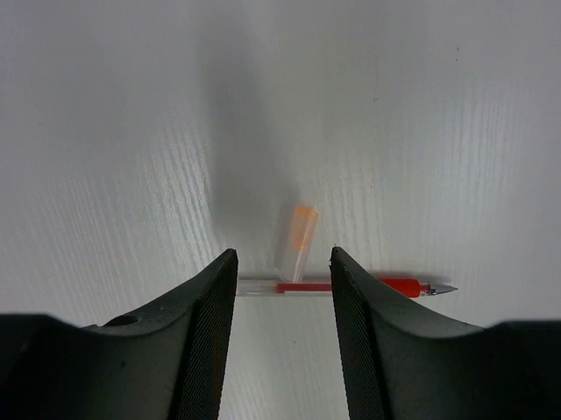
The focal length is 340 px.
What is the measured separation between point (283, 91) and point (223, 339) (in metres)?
0.109

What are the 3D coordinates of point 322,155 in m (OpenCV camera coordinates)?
(0.018, -0.028, 0.169)

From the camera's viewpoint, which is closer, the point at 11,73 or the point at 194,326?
the point at 194,326

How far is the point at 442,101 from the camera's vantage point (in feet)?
0.544

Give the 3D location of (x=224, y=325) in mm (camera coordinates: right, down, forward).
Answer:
(-20, 38, 115)

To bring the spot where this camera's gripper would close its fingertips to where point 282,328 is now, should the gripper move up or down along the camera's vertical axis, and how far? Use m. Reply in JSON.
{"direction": "down", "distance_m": 0.050}

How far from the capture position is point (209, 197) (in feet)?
0.561

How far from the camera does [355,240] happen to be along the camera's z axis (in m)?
0.186

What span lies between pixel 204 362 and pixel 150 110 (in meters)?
0.116

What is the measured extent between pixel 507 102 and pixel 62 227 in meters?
0.230

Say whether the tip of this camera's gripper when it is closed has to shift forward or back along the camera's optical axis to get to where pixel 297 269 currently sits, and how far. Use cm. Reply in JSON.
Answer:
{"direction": "forward", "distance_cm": 3.8}

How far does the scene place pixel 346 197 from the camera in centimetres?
17.7

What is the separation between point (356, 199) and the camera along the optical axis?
17.8 cm

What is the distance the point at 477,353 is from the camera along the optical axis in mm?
40

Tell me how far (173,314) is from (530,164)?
0.193 meters

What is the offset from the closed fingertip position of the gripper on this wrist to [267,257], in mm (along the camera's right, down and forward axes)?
(-8, 6, 35)

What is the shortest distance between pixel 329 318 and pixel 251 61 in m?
0.145

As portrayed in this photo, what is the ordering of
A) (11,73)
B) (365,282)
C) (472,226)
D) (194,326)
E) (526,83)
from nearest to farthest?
(194,326) → (365,282) → (11,73) → (526,83) → (472,226)

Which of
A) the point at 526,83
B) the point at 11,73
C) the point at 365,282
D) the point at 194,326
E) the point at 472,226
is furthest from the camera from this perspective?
the point at 472,226

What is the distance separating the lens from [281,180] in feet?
0.563

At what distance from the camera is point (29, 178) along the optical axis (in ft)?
0.526

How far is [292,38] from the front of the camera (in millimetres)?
151

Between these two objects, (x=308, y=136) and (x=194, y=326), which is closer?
(x=194, y=326)

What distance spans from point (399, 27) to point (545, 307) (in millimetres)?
191

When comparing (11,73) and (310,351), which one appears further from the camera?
(310,351)

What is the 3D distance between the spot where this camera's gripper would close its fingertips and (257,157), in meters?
0.050

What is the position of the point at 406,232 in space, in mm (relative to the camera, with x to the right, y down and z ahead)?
(66, 11, 187)
